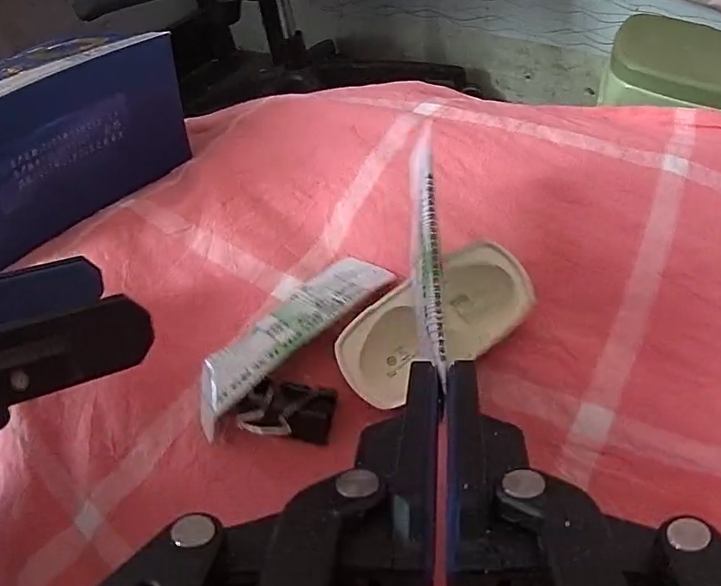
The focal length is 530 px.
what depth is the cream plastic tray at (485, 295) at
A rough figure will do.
6 inches
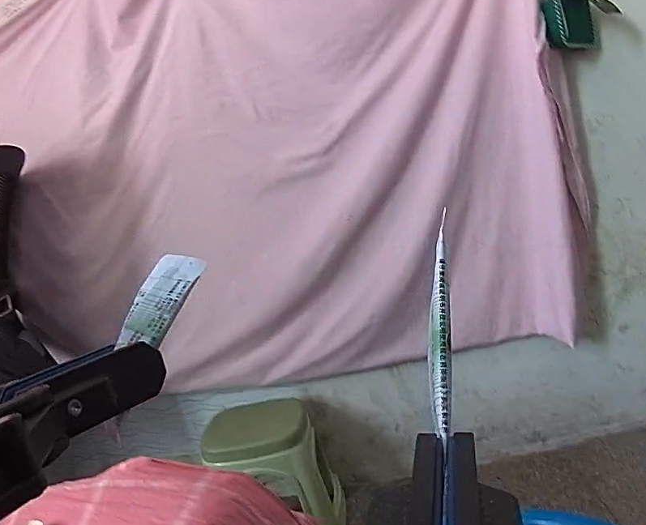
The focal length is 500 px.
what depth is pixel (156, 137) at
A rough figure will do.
43 inches
